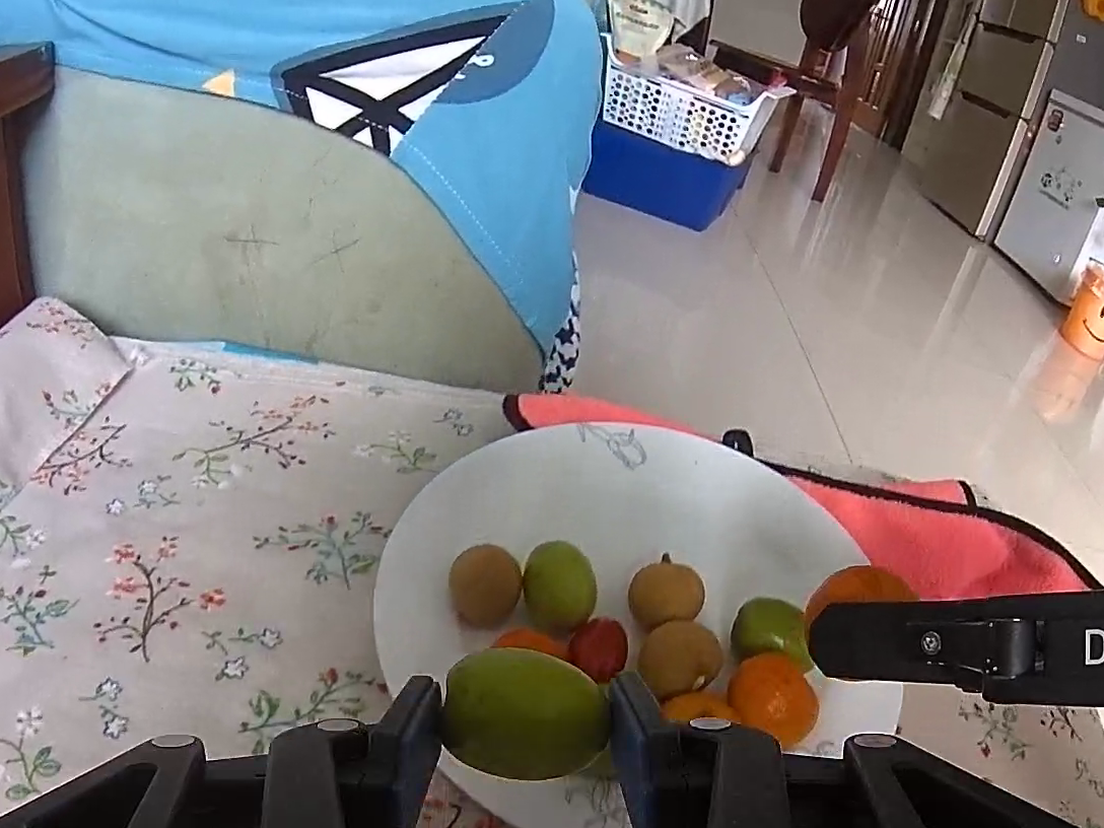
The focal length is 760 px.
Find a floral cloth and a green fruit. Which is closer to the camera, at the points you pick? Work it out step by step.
Floral cloth: pixel (104, 544), depth ~ 28.1 cm
Green fruit: pixel (521, 713), depth ~ 13.8 cm
Comparison: 13.8 < 28.1
Closer to the camera: green fruit
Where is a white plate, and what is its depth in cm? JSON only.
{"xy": [628, 493], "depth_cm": 33.8}
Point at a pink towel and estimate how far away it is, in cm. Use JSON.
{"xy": [955, 548], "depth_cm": 31.7}
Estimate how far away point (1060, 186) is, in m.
2.092
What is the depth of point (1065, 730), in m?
0.294
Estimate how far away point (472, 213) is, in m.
0.359
